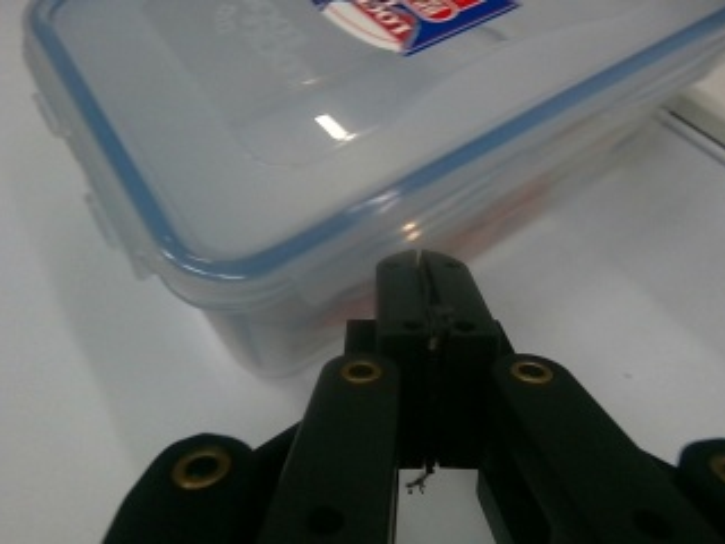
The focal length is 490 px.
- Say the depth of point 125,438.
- 14.6 centimeters
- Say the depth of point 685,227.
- 18.2 centimeters
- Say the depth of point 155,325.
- 16.5 centimeters
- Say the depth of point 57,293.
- 17.1 centimeters
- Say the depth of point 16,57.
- 23.7 centimeters
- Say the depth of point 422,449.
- 8.3 centimeters
